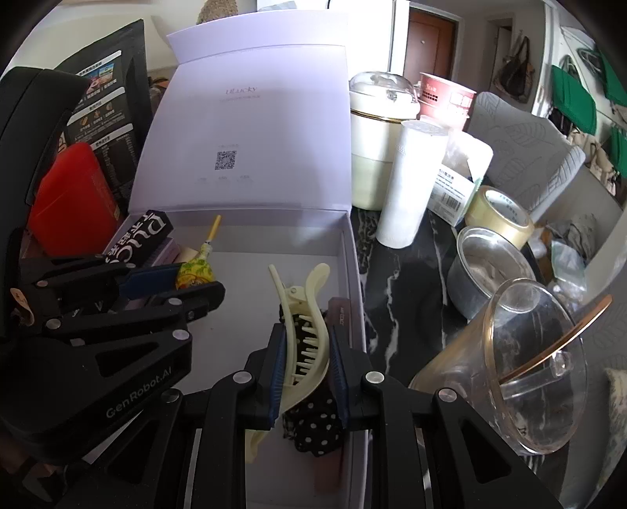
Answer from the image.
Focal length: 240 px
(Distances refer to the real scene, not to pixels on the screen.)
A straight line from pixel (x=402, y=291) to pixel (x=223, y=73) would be 310 mm long.
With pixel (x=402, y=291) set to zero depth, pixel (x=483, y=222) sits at 34 mm.
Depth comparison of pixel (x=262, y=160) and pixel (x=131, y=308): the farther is pixel (x=262, y=160).
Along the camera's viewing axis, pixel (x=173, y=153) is 196 mm out.
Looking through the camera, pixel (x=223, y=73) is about 200 mm away.
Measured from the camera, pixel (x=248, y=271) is 221 mm away.
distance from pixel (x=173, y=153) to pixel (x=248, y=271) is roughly 144 mm
